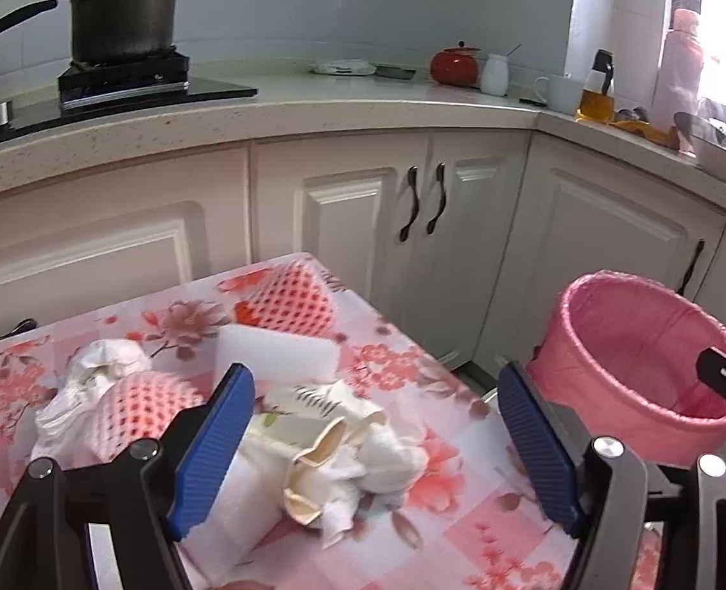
> The red pot at x=456, y=65 or the pink liner at x=639, y=354: which one is farther away from the camera? Reply in plain English.
The red pot is further.
> hey which is further back, the floral-cloth table at x=443, y=572 or the L-shaped counter at x=314, y=103
Reply in plain English.
The L-shaped counter is further.
> Tell me how much more distant pixel x=612, y=259 is than pixel x=345, y=391. Reply in plain English.
Something like 15.4 in.
> Checking: how far is pixel x=191, y=329 from my camera right now? Reply in plain English.
14.8 in.
